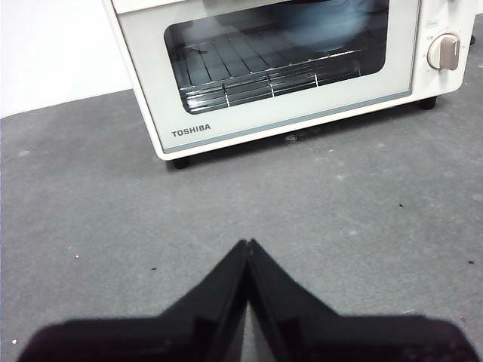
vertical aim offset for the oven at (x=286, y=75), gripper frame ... 5.0cm up
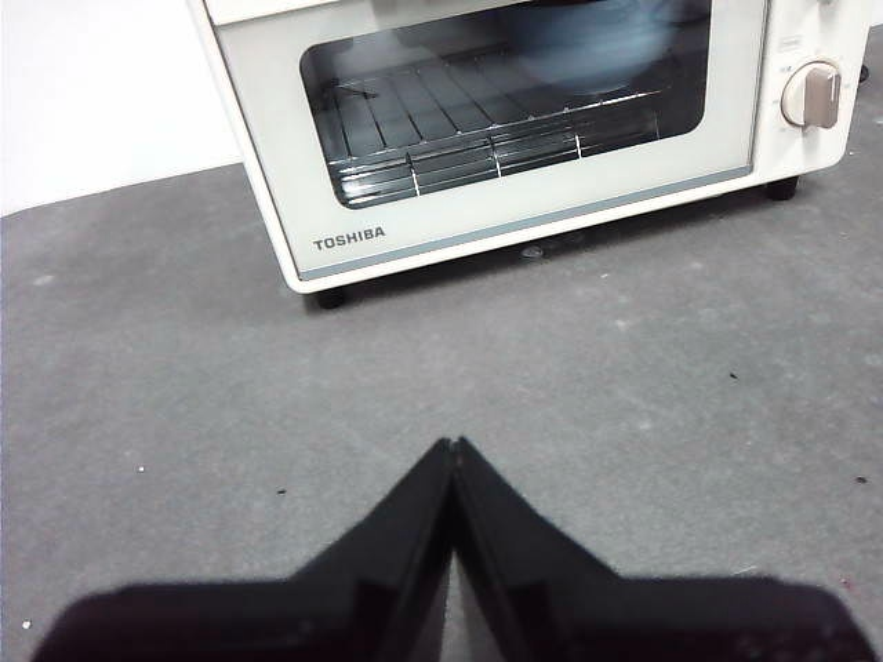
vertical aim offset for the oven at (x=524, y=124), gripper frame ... 5.7cm up
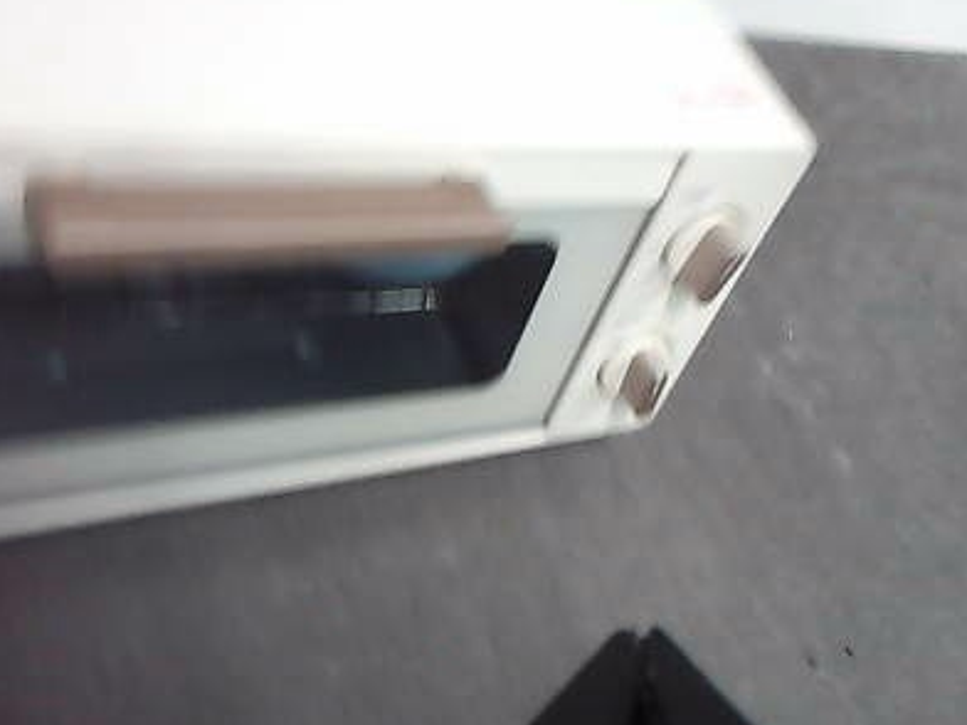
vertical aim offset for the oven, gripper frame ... 1.8cm up
